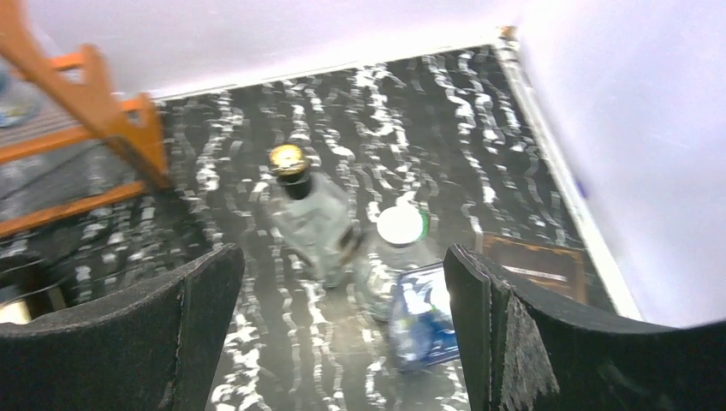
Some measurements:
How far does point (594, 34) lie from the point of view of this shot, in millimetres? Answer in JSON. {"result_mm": 507}
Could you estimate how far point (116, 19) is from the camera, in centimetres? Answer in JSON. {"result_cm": 54.7}
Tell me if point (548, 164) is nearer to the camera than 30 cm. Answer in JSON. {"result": false}
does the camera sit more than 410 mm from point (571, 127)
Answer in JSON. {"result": true}
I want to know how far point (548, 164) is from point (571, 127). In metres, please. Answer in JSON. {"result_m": 0.075}
